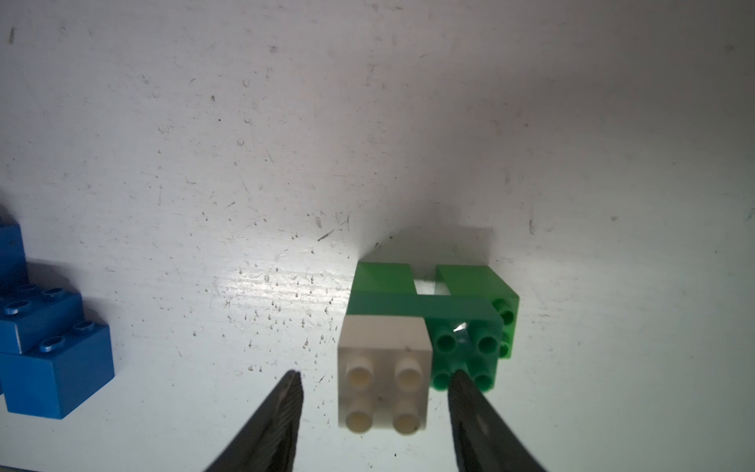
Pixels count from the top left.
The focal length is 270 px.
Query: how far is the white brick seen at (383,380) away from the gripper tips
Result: About 0.7 cm
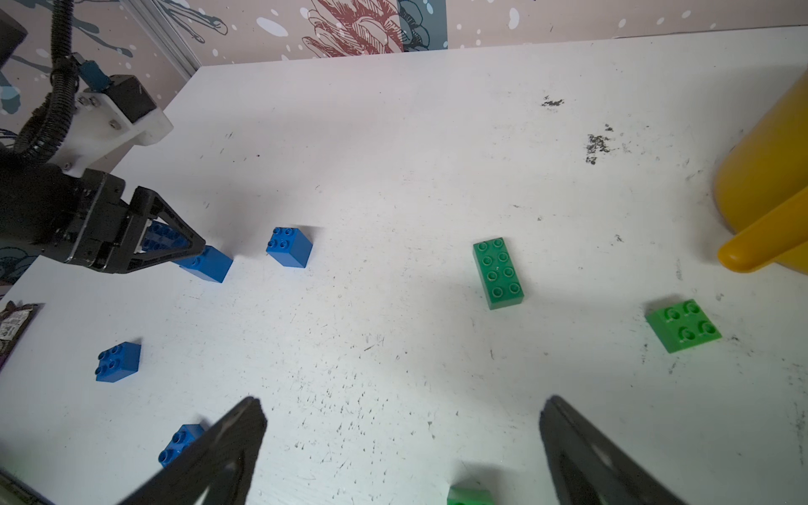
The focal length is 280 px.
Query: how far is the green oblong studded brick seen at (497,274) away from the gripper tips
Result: About 21.0 cm
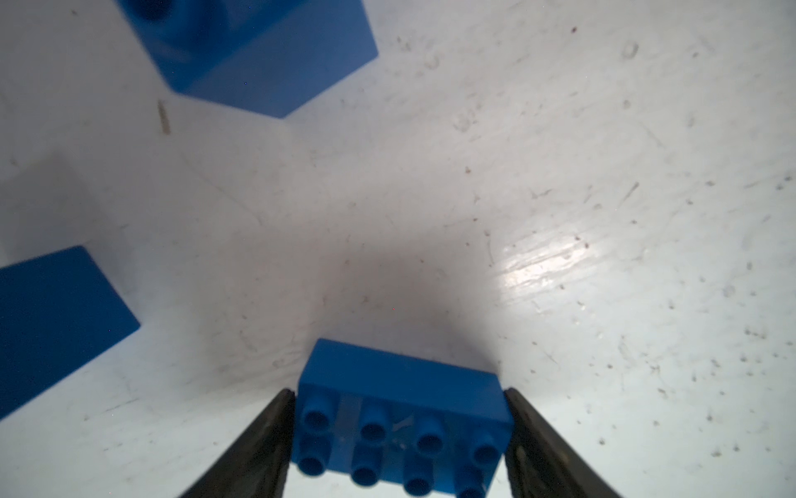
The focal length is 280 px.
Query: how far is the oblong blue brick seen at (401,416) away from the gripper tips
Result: About 1.5 cm
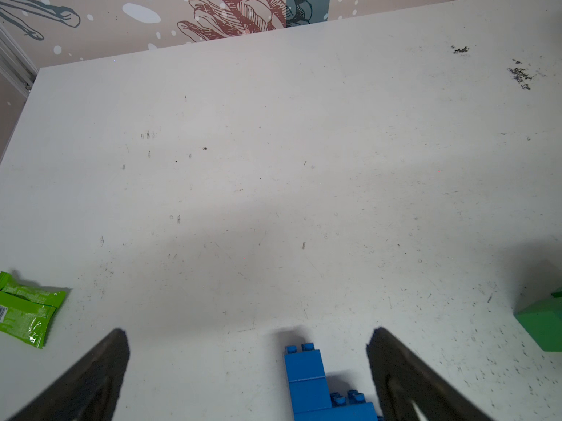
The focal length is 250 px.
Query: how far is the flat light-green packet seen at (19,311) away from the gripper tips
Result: About 30.0 cm
